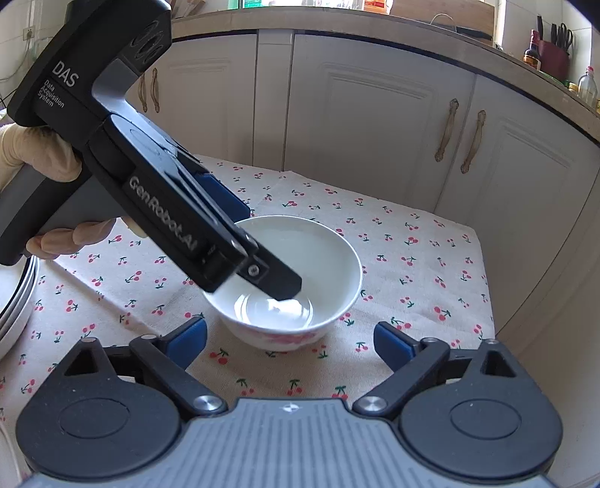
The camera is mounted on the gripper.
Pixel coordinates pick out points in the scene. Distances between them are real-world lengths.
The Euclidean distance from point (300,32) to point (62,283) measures 61 centimeters.
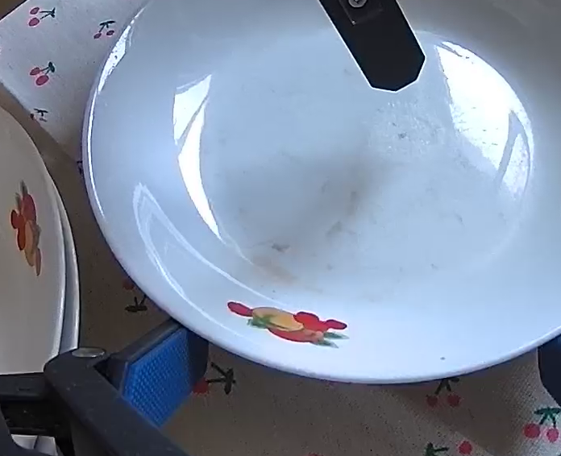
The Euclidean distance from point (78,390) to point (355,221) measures 10 centimeters.
